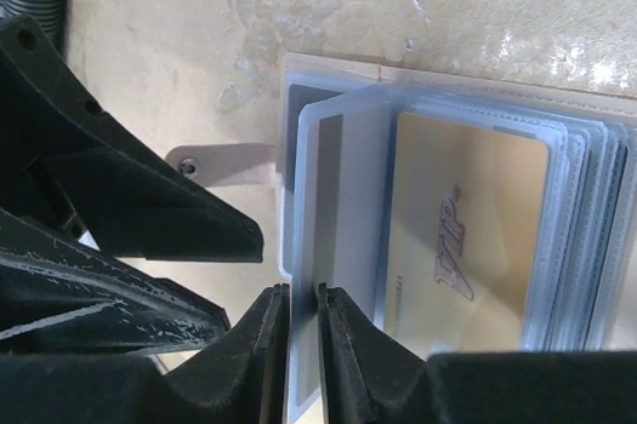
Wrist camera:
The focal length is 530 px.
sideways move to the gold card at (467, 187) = Right 45 mm
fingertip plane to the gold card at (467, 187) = 14 mm
